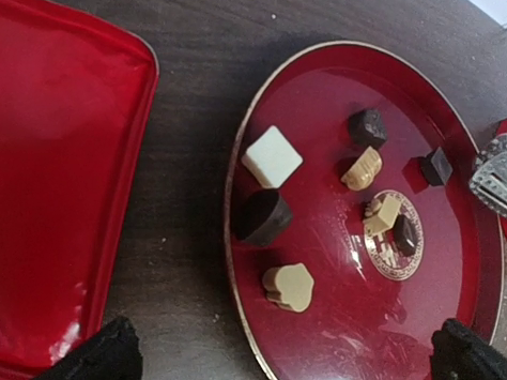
**Question:** To reach the gold medallion starting at the red lid, which would be the wrong way to move in the image, right or left?
**Answer:** left

**Question:** To get the red lid more centred, should the arm rotate the camera a bit right?
**Answer:** no

**Question:** If someone wrongly assumed the gold medallion and the red lid were equally far from the camera, would they underestimate or overestimate how big the red lid is compared with the gold medallion?
**Answer:** overestimate

